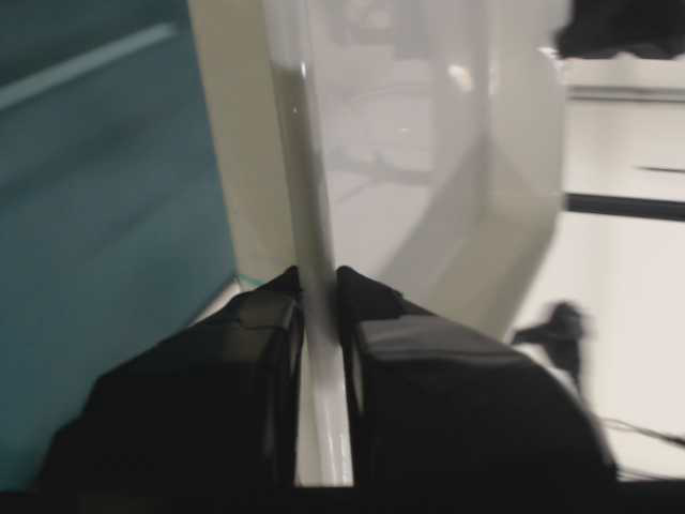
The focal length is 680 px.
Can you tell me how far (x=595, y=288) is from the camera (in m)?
1.56

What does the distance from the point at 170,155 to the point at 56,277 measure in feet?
0.58

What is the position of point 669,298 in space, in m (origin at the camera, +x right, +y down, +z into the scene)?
(0.762, 0.102, 1.522)

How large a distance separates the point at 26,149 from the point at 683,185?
4.274 ft

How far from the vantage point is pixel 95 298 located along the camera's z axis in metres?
0.59

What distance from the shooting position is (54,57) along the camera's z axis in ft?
1.70

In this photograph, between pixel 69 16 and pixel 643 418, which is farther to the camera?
pixel 643 418

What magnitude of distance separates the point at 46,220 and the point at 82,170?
54mm

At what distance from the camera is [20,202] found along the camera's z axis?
50.5 cm

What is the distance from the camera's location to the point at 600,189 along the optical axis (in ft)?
4.70

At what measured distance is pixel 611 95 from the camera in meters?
1.37

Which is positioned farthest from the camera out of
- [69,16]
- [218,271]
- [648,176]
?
[648,176]

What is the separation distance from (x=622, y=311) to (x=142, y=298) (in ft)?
4.10

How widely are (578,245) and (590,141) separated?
0.813 ft

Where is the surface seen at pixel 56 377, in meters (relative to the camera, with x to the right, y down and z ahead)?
(-0.226, 0.103, 0.562)

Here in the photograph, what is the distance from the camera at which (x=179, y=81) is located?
664 millimetres

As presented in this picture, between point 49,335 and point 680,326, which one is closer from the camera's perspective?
point 49,335

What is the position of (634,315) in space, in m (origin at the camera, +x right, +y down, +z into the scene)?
(0.700, 0.144, 1.560)

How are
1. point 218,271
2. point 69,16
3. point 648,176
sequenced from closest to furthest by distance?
point 69,16 → point 218,271 → point 648,176

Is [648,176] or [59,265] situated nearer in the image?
[59,265]

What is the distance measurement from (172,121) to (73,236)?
0.16m

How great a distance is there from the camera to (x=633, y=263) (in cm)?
151.0

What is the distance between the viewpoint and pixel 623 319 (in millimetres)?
1571
